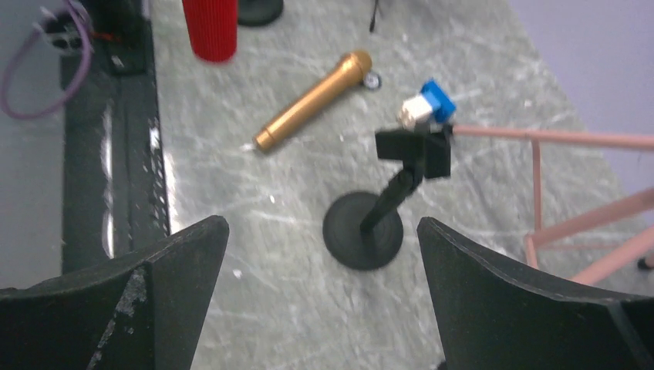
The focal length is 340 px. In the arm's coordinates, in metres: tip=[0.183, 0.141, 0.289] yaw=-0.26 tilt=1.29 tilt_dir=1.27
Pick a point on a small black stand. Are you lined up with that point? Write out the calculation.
Small black stand: at (362, 223)
Spot straight below the gripper: (297, 292)
Error right in the image ≈ 0.078 m
Error up in the image ≈ 0.084 m
Image right, in the arm's axes = (cos(yaw), sin(yaw)) = (cos(-0.26), sin(-0.26)) = (0.966, -0.257)
Image up, in the arm's axes = (-sin(yaw), cos(yaw)) = (0.257, 0.966)
Move = error right · image right + error up · image up = 0.078 · (0.966, -0.257) + 0.084 · (0.257, 0.966) = (0.097, 0.061) m
New position = tip + move = (0.183, 0.141) + (0.097, 0.061) = (0.280, 0.202) m
Length of the move = √(0.097² + 0.061²) = 0.115 m
Lined up (within 0.02 m)? 0.115 ≥ 0.02, so no
